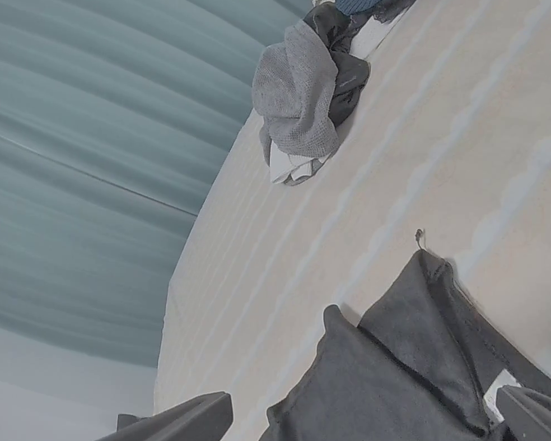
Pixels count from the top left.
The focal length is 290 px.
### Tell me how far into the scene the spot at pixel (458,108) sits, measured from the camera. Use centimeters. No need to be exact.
19 cm from the camera.

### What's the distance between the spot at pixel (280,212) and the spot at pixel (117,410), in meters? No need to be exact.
Just about 2.50 m.

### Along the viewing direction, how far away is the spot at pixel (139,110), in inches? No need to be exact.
It's about 56 in away.

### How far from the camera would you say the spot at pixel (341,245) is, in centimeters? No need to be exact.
The spot at pixel (341,245) sits about 26 cm away.

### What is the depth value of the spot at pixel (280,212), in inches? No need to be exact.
Approximately 17 in.

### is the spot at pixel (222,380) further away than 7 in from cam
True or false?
True

